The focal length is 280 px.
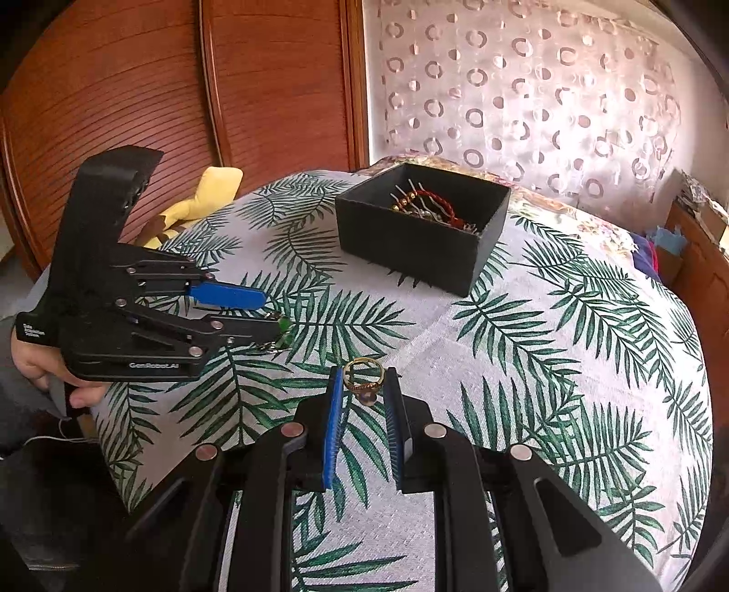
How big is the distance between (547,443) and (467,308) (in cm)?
11.4

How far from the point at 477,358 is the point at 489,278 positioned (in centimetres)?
8.8

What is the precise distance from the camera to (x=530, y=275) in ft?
0.735

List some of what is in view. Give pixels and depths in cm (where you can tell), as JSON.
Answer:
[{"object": "gold ring", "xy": [361, 375]}, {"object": "wooden wardrobe", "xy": [136, 91]}, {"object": "yellow plush toy", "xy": [200, 200], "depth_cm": 54.0}]

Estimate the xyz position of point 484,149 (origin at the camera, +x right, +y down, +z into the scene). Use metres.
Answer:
(0.869, -1.138, 1.651)

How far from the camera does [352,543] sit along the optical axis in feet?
0.318

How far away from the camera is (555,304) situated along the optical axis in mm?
196

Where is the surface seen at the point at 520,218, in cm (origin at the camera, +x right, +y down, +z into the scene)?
(19.9, -11.2, 30.4)

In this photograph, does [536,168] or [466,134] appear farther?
[466,134]

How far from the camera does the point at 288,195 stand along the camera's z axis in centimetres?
39.1

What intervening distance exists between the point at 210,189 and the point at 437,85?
1860mm

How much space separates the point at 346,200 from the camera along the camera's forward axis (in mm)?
217

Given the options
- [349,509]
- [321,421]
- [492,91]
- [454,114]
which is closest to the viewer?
[321,421]

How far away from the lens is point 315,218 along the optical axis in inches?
12.61

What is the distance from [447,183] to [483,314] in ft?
0.520

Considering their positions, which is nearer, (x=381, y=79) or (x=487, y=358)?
(x=487, y=358)

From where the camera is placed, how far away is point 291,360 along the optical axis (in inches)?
6.96

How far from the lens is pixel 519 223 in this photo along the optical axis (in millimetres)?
295
